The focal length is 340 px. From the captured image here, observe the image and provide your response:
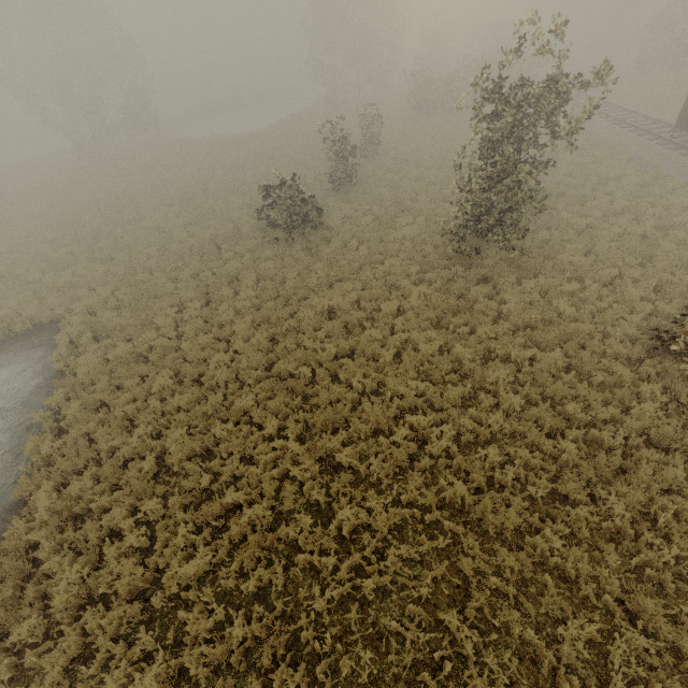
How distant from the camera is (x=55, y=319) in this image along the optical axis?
15.1m

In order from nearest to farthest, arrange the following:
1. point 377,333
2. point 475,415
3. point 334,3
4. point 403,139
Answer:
1. point 475,415
2. point 377,333
3. point 403,139
4. point 334,3

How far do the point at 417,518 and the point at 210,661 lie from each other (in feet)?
14.4

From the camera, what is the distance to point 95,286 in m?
16.3

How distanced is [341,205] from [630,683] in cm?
1935

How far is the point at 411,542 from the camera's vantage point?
679cm

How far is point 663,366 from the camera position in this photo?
8.52 metres

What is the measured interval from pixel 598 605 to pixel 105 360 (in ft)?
46.5

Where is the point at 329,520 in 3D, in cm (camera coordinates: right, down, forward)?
(-31, 376, 731)

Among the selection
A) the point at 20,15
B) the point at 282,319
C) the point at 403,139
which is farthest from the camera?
the point at 20,15

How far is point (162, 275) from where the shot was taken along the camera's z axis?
16.0 meters

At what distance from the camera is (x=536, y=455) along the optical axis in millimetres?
7488

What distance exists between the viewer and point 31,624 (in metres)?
6.36

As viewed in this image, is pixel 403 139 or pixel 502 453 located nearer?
pixel 502 453

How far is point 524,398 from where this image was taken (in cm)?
876

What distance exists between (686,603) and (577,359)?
510 cm

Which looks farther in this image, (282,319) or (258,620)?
(282,319)

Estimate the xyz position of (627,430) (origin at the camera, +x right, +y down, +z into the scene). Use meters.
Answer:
(6.17, 1.89, 7.50)

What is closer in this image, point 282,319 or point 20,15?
point 282,319

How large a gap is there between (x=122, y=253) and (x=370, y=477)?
18.4 metres

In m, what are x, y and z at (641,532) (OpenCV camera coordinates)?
(5.40, 3.43, 6.25)

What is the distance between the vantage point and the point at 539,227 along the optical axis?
1462 centimetres
